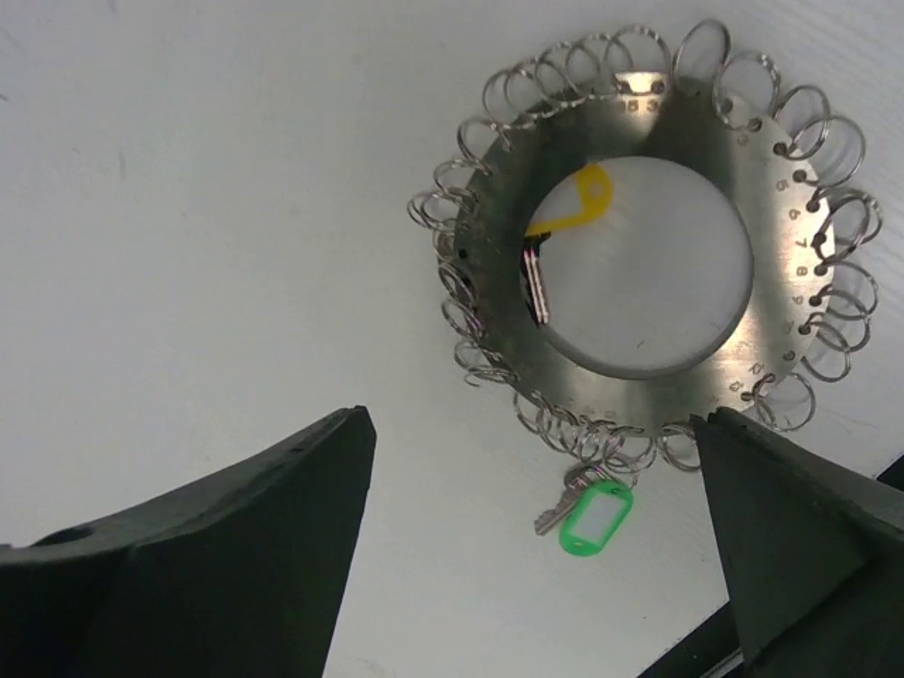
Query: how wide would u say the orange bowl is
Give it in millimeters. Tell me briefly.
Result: I can't find the orange bowl in this picture.
